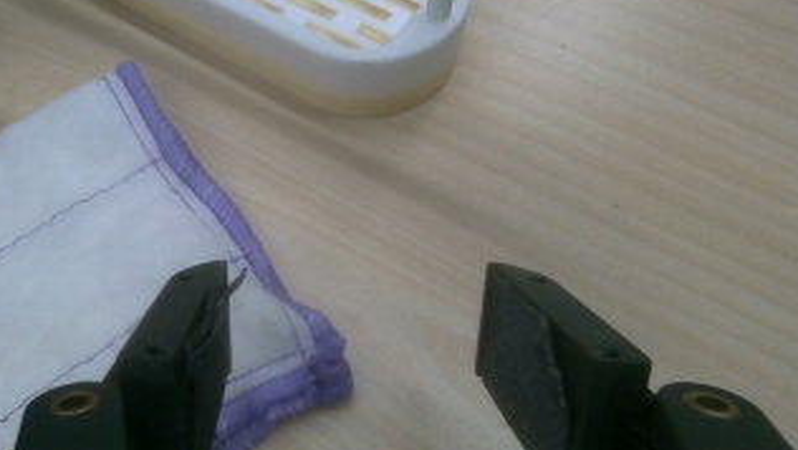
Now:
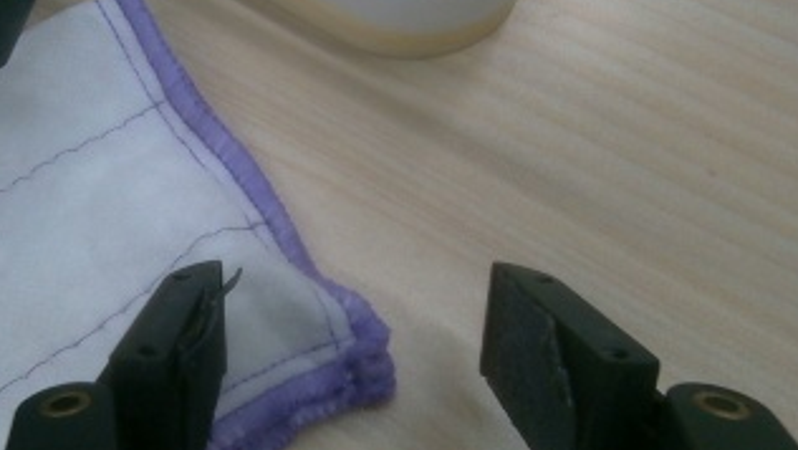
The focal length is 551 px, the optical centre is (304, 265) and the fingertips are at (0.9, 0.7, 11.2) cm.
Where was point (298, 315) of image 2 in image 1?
[270, 329]
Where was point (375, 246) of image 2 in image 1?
[336, 274]
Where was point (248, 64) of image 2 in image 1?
[231, 126]
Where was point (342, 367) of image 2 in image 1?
[306, 372]
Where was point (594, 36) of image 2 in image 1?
[517, 95]
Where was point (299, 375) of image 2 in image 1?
[272, 379]
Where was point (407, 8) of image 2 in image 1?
[362, 79]
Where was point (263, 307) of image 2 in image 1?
[242, 323]
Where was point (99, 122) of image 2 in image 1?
[107, 177]
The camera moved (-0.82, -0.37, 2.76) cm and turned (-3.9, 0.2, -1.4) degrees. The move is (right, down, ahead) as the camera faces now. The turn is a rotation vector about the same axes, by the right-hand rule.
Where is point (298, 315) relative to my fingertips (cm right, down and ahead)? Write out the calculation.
In image 1: (270, 329)
Lens distortion: small
With the camera's turn undone = (270, 329) rotated by (3.9, -0.2, 1.4) degrees = (267, 290)
Parallax in x = 267 − 298 = -31 px
Pixels from centre = 267 − 304 = -37 px
Depth = (focal length × move right − pixels from centre × move ahead) / parallax = (551 × (-0.82) − (-37) × 2.76) / (-31) = (-451.82 − (-102.12)) / (-31) = -349.7 / (-31) = 11.3 cm
Right of the camera = (x − centre x) × depth / focal length = (298 − 304) × 11.3 / 551 = -0.1 cm
Down from the camera = (y − centre y) × depth / focal length = (315 − 265) × 11.3 / 551 = 1.0 cm
Offset = (right, down, depth) − fingertips = (-0.1, 1.0, 11.3) − (0.9, 0.7, 11.2) = (-1.0, 0.3, 0.1) cm
If I closed now, would that point be between the fingertips? yes
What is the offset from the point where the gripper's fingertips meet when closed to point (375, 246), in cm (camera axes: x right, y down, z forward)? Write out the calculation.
In image 1: (336, 274)
Lens distortion: small
With the camera's turn undone = (336, 274) rotated by (3.9, -0.2, 1.4) degrees = (334, 237)
Parallax in x = 334 − 375 = -41 px
Pixels from centre = 334 − 304 = 30 px
Depth = (focal length × move right − pixels from centre × move ahead) / parallax = (551 × (-0.82) − 30 × 2.76) / (-41) = (-451.82 − 82.8) / (-41) = -534.62 / (-41) = 13.0 cm
Right of the camera = (x − centre x) × depth / focal length = (375 − 304) × 13.0 / 551 = 1.7 cm
Down from the camera = (y − centre y) × depth / focal length = (246 − 265) × 13.0 / 551 = -0.4 cm
Offset = (right, down, depth) − fingertips = (1.7, -0.4, 13.0) − (0.9, 0.7, 11.2) = (0.8, -1.1, 1.8) cm
If I closed now, would that point be between the fingertips? no
